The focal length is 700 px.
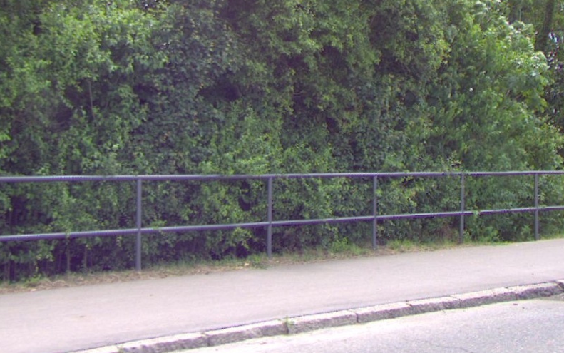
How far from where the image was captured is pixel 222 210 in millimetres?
9166

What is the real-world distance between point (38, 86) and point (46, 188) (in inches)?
44.0

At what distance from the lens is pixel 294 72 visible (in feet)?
34.0

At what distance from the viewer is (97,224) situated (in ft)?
25.8

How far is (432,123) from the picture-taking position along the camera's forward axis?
11.7 metres

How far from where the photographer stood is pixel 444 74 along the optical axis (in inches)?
466

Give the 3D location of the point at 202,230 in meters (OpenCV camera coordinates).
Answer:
(-1.03, 0.67, 9.06)

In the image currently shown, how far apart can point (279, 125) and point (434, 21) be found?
3.05m

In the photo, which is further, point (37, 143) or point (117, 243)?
point (117, 243)

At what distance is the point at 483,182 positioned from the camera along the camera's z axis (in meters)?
12.3

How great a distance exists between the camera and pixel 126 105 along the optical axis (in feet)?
27.7

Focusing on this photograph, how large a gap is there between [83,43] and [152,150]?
5.17 feet

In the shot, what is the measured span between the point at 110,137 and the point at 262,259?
8.00ft

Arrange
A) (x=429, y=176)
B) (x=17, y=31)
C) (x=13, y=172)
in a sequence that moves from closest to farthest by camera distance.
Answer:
(x=13, y=172) < (x=17, y=31) < (x=429, y=176)

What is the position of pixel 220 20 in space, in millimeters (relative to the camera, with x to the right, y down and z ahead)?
(-846, -2069, 9543)

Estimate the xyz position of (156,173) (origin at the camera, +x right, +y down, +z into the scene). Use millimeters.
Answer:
(-1506, -29, 8293)

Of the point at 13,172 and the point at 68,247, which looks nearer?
the point at 13,172

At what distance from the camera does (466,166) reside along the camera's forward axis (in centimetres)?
1188

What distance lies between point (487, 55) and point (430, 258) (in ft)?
13.6

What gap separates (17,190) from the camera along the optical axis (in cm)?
774

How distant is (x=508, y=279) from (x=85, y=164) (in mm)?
5002

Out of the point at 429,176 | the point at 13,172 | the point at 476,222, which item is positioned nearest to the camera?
the point at 13,172
